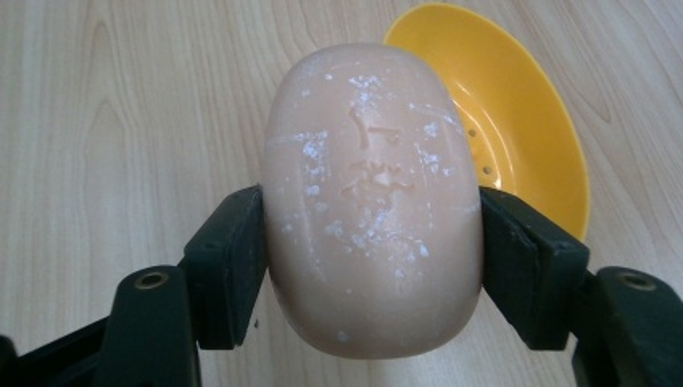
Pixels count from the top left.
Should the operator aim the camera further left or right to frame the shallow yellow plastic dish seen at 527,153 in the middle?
right

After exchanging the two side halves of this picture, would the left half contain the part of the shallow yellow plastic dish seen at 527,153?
yes

